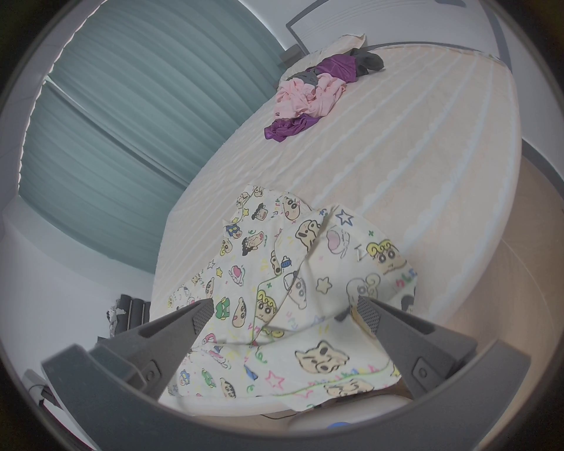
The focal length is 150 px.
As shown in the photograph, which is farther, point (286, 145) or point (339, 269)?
point (286, 145)

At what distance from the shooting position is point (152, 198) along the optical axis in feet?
4.487

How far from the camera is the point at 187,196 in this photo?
987mm

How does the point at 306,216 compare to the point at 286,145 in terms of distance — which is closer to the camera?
the point at 306,216

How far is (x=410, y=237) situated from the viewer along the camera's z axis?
14.7 centimetres

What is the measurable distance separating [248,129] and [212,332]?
39.68 inches

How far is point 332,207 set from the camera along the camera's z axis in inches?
8.21

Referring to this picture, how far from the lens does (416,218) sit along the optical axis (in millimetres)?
151

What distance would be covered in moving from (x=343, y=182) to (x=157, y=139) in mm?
1708

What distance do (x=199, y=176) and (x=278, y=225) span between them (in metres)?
1.075

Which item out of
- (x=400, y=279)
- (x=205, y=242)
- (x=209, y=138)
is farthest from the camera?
(x=209, y=138)

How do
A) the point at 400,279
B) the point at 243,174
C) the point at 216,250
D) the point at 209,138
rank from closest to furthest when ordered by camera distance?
the point at 400,279, the point at 216,250, the point at 243,174, the point at 209,138

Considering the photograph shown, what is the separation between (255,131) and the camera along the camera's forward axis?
710 mm

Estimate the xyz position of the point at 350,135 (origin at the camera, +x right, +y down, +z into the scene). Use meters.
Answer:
(0.151, -0.201, 0.284)

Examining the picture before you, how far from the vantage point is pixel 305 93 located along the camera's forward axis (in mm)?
399

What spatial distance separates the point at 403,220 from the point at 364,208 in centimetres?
5.7

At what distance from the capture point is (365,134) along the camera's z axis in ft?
0.850

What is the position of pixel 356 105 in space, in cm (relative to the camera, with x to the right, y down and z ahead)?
(20.2, -33.0, 31.8)

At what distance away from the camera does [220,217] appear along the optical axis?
1.524ft

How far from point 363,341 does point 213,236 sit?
43.8cm

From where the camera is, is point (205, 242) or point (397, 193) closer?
point (397, 193)

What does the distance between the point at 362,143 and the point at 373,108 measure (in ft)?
0.461

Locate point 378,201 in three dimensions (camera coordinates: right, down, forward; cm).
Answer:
(13.8, -3.6, 19.2)
